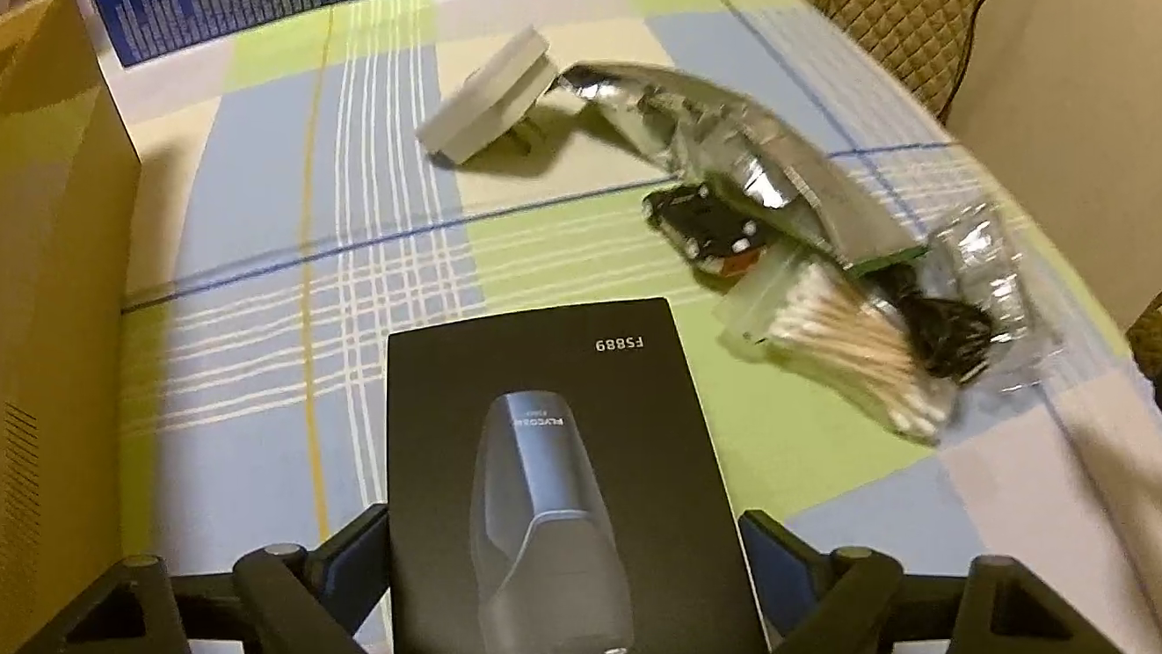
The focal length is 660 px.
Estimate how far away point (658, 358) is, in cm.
16.2
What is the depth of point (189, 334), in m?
0.254
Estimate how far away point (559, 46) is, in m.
0.387
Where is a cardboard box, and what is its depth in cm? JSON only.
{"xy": [565, 539], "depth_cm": 13.3}
